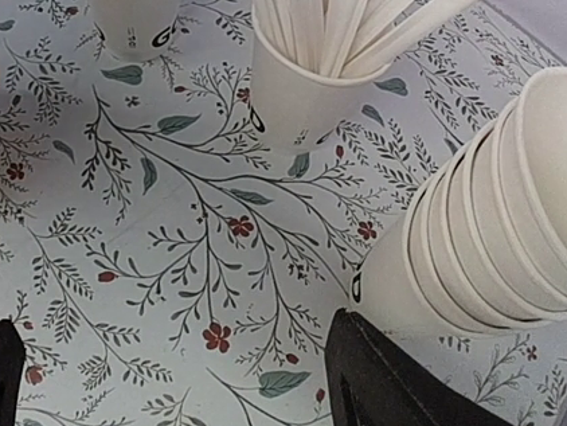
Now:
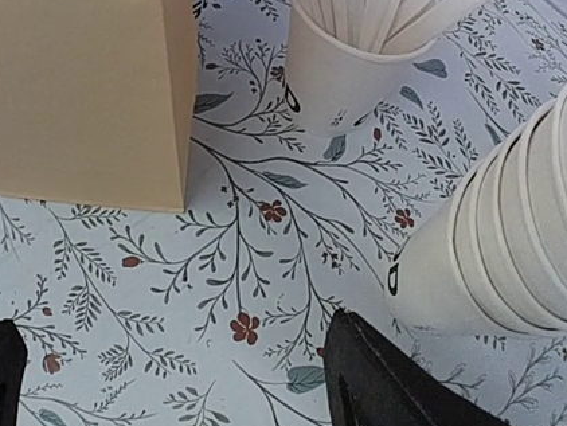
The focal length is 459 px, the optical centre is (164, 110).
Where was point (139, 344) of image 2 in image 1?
[116, 355]
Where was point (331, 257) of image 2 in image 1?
[297, 268]
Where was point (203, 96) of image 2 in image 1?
[172, 118]
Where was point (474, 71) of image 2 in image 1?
[434, 89]
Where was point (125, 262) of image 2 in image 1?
[101, 277]
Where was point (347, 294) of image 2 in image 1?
[313, 303]
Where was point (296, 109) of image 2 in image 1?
[261, 129]
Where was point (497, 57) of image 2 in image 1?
[457, 74]
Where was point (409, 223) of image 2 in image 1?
[371, 235]
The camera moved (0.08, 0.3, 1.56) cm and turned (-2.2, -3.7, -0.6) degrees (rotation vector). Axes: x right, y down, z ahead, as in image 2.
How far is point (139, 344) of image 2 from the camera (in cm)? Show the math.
Same point in image 1: (116, 355)
Lens distortion: too large to triangulate
Depth ≈ 24.2 cm
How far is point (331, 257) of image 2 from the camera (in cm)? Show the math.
Same point in image 1: (297, 268)
Lens distortion: too large to triangulate
Depth ≈ 26.1 cm
